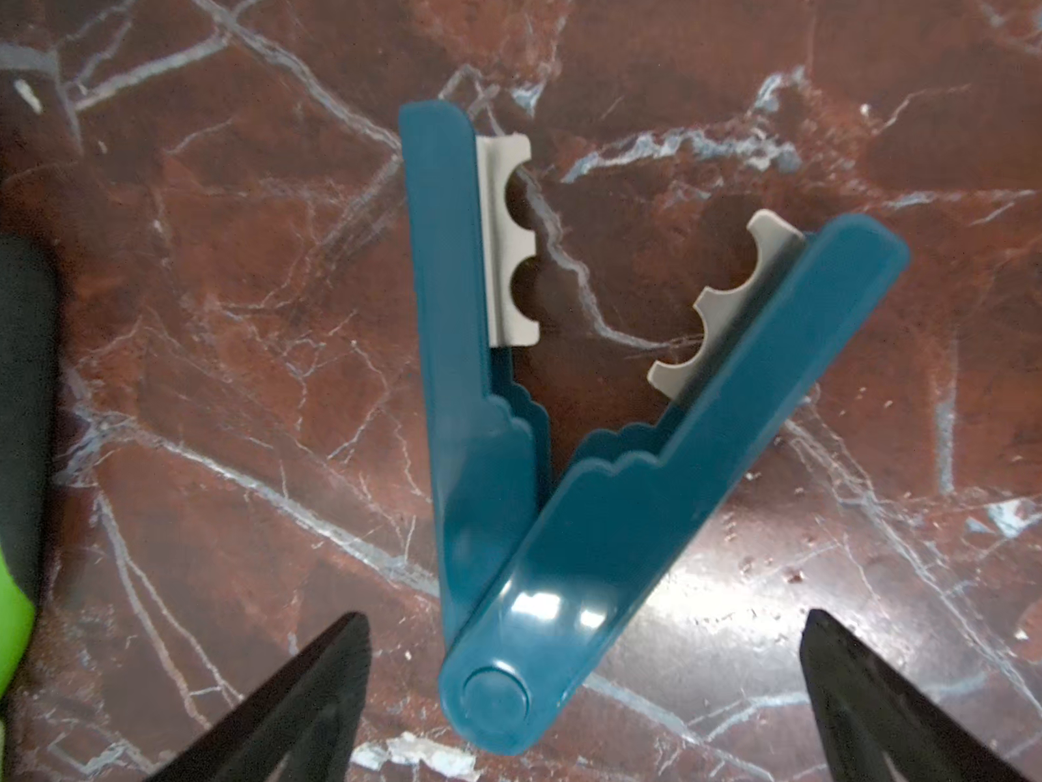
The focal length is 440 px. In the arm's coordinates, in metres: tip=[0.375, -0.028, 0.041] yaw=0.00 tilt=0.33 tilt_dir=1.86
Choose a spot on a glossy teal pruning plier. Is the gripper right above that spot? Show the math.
Glossy teal pruning plier: at (569, 515)
Where the gripper would land: (585, 624)
Gap right in the image ≈ -0.004 m
Gap up in the image ≈ 0.024 m
Image right, in the arm's axes = (cos(yaw), sin(yaw)) = (cos(0.00), sin(0.00)) = (1.000, 0.000)
Image up, in the arm's axes = (-sin(yaw), cos(yaw)) = (0.000, 1.000)
Move = gap right * image right + gap up * image up = -0.004 * (1.000, 0.000) + 0.024 * (0.000, 1.000) = (-0.004, 0.024) m
New position = tip + move = (0.375, -0.028) + (-0.004, 0.024) = (0.371, -0.004) m
Length of the move = sqrt((-0.004)^2 + 0.024^2) = 0.024 m
Lined up (within 0.02 m)? 0.024 >= 0.02, so no
